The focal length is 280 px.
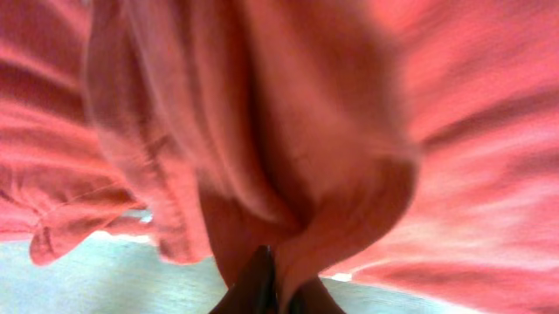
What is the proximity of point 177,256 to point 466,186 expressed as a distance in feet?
0.473

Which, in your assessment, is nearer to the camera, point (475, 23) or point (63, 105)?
point (475, 23)

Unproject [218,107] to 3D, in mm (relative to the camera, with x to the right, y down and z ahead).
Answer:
(-22, -18, 106)

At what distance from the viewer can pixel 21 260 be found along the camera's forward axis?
22.5 cm

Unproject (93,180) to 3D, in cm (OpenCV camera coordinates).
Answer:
(-9.6, 1.3, 14.7)

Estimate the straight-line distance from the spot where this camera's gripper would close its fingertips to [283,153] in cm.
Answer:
4.0

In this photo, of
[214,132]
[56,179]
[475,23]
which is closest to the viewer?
[475,23]

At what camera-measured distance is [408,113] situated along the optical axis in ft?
0.334

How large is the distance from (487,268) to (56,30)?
0.213m

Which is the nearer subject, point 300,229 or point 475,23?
point 475,23

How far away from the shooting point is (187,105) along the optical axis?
108 millimetres

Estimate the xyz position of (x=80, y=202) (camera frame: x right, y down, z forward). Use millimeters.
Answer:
(-106, 25, 151)

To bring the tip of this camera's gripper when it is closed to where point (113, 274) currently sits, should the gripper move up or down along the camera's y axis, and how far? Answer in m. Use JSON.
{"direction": "down", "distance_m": 0.053}

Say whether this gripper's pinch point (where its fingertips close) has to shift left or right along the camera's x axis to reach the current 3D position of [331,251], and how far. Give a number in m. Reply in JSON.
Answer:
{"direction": "right", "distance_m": 0.023}

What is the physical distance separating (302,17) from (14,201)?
0.184 m

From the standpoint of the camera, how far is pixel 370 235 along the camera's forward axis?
0.406ft

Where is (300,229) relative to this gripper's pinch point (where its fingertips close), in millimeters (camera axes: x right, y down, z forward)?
(10, -3, 27)

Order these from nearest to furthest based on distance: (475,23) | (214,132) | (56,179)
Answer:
1. (475,23)
2. (214,132)
3. (56,179)

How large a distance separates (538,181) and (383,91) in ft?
0.229

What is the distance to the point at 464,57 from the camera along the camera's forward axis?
0.297 feet

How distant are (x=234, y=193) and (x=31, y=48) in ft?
0.332

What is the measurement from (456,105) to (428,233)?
0.191ft

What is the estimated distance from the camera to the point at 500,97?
0.095 meters

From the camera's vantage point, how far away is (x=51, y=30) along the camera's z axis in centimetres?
10.9

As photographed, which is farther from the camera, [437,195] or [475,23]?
[437,195]

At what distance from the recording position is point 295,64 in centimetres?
9.6

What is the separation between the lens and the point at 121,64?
0.356 feet
